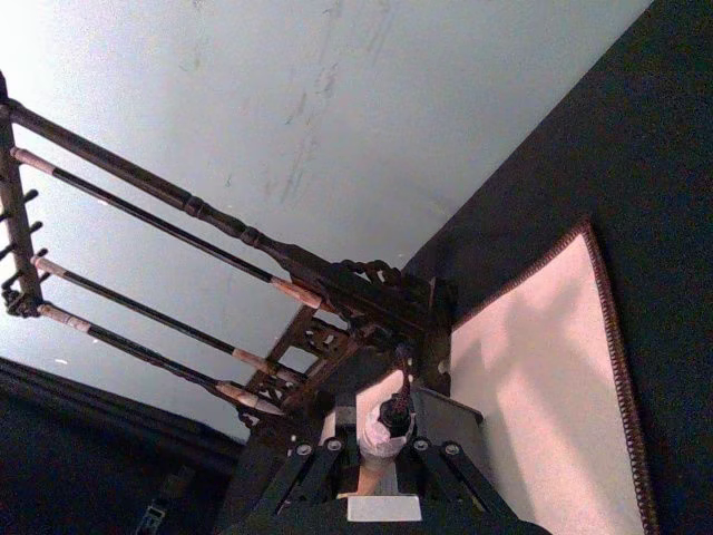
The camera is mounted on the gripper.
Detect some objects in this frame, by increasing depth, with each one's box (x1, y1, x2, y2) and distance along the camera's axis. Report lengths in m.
- white mat: [451, 225, 656, 534]; 0.221 m
- dark wooden brush rack: [0, 75, 455, 437]; 0.300 m

